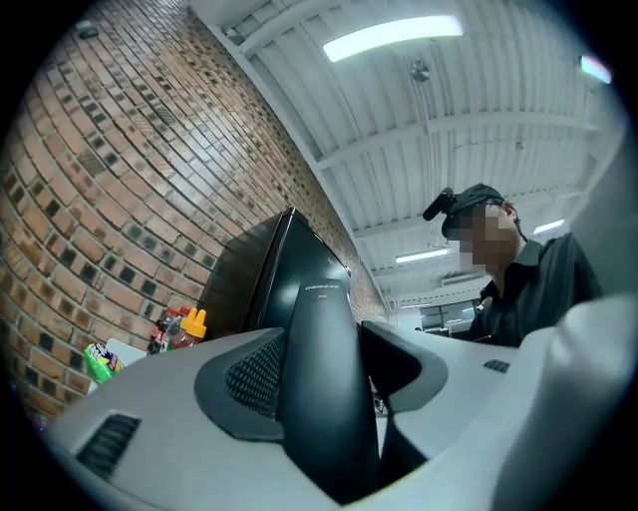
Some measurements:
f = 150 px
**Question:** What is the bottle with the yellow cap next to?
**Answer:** It is next to a large black object, in front of the brick wall.

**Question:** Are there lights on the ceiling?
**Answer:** Yes, there are.

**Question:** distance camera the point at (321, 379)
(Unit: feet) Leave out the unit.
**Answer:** 0.2

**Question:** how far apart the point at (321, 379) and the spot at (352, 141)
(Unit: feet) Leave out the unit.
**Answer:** 7.0

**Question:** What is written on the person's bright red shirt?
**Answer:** The shirt is dark, not bright red.

